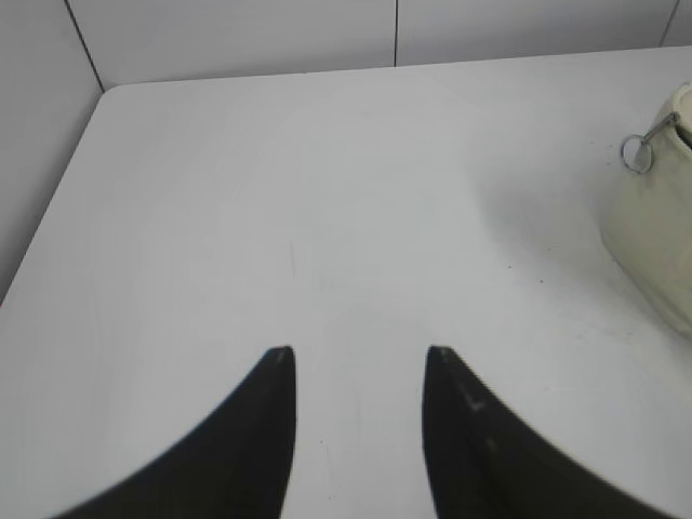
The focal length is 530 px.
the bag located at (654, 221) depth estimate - 15.4 inches
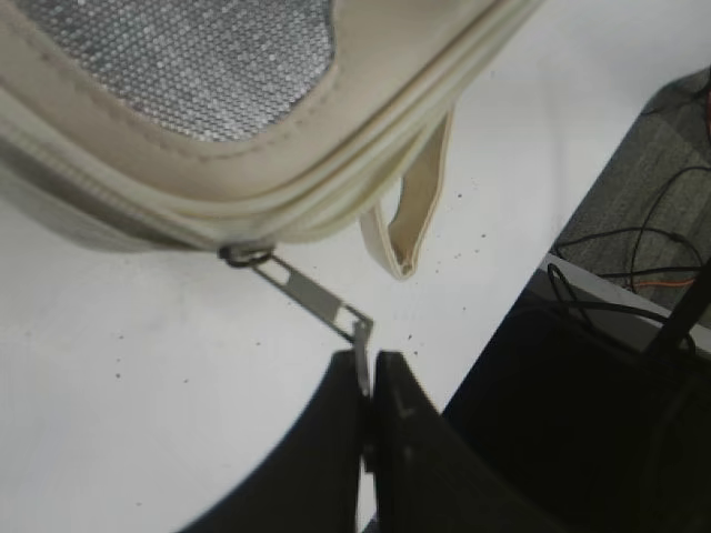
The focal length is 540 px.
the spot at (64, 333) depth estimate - 8.7 inches
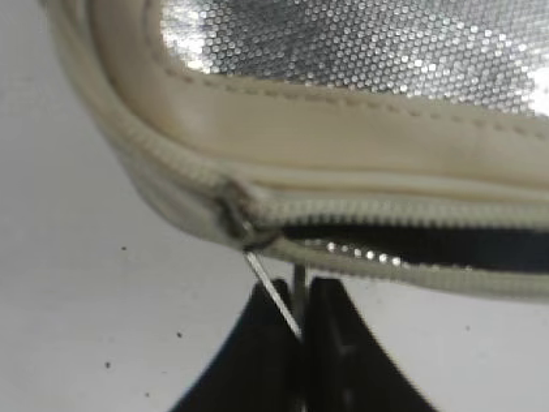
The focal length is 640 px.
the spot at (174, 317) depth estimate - 9.8 inches
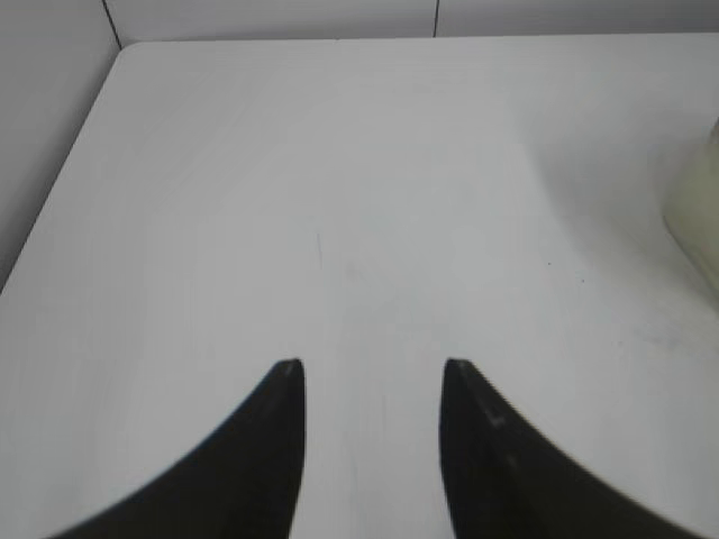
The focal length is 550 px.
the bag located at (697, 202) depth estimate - 15.8 inches
